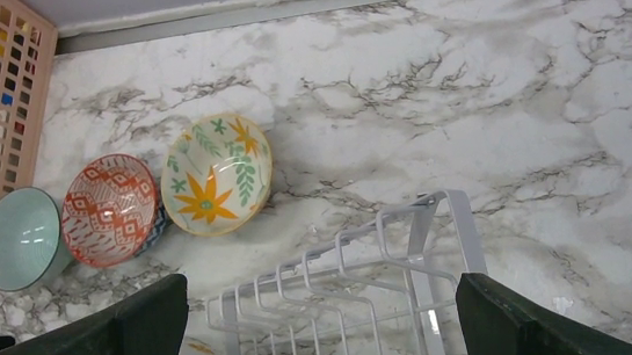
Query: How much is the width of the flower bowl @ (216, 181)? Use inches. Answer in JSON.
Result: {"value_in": 4.2}
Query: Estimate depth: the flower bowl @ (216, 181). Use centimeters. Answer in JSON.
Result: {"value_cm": 48.5}
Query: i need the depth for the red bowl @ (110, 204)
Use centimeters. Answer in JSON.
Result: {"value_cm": 50.7}
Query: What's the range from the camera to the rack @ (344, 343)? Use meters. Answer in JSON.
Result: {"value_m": 0.420}
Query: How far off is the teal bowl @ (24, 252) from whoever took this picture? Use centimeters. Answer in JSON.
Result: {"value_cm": 51.8}
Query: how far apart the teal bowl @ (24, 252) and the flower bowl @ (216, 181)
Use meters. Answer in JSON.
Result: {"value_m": 0.246}
